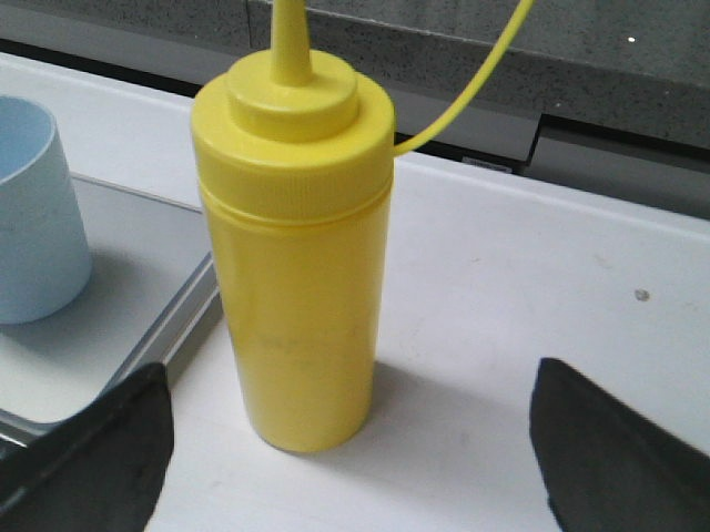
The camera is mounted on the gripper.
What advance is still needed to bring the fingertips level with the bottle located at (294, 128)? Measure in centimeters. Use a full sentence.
The forward offset of the bottle located at (294, 128) from the gripper's fingertips along the gripper's pointing direction is 4.6 cm.
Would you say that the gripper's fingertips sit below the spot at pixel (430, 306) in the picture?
Yes.
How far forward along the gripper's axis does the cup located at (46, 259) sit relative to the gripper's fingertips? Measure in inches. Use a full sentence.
The along-axis distance from the fingertips to the cup located at (46, 259) works out to 4.7 in.
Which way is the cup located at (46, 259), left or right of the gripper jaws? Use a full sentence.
To reach the cup located at (46, 259), the hand has to go left.
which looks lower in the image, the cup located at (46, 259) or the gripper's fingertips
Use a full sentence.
In the image, the gripper's fingertips appear lower than the cup located at (46, 259).
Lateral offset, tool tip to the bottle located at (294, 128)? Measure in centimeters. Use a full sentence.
I need to move sideways to line up with the bottle located at (294, 128), and the move is 1.8 cm to the left.
